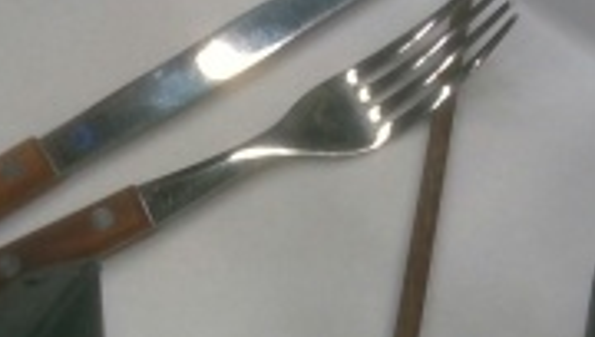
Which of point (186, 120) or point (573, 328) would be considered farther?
point (186, 120)

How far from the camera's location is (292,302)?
178mm

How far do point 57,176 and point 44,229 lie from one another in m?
0.016

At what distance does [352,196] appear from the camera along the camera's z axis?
0.616 feet

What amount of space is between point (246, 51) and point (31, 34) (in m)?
0.066

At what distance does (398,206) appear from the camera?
0.186 meters

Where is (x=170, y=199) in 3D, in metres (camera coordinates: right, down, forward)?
(-0.033, 0.008, 0.187)

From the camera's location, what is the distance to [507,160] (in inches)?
7.42

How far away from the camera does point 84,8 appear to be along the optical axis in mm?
219

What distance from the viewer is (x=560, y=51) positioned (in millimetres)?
200

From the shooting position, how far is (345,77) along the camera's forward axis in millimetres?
200

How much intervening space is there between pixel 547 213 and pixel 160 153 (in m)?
0.102

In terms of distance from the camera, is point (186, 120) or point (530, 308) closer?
point (530, 308)

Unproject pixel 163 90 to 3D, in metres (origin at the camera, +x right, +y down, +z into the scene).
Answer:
(-0.037, -0.021, 0.202)

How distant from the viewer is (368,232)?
0.184 metres

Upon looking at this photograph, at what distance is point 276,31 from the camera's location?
0.206 meters

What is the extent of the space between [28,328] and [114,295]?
0.105 meters

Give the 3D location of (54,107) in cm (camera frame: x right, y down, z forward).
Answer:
(-6.9, -1.7, 20.6)

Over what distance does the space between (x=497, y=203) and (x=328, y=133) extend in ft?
0.154

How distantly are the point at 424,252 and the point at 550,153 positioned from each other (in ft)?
0.139
